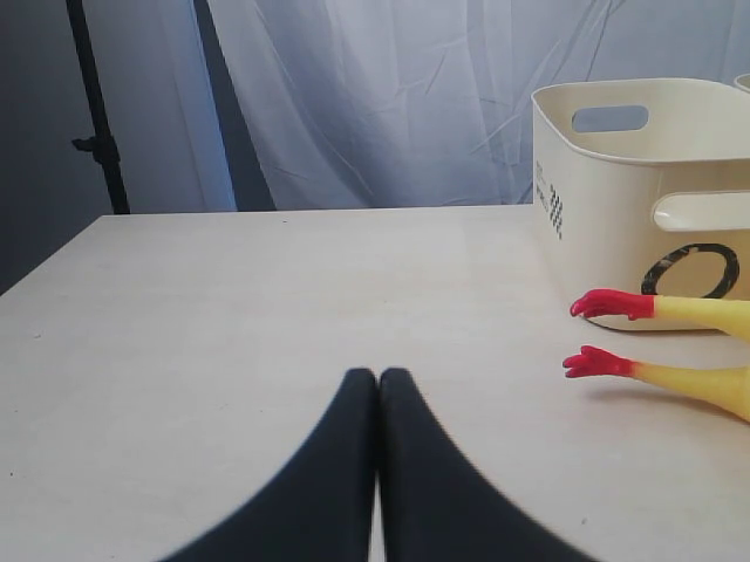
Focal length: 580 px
required lateral move for the rubber chicken:
Right
approach-axis distance from the jaw tips to the rubber chicken:
20.0 centimeters
